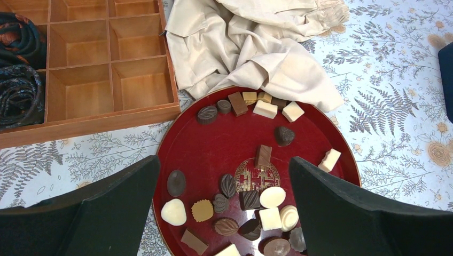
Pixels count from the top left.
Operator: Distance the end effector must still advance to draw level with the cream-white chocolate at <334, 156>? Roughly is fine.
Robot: 11cm.
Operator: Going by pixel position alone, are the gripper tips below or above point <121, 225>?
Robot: Above.
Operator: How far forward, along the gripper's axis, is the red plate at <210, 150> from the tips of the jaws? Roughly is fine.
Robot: 12cm.
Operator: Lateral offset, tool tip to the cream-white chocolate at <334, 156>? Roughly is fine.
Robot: 16cm right.
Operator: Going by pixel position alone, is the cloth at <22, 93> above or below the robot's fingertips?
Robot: Above.
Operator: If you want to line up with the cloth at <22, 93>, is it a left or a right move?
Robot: Left.
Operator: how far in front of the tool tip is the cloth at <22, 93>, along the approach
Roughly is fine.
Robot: 16cm.
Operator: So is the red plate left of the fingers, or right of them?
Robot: Left.
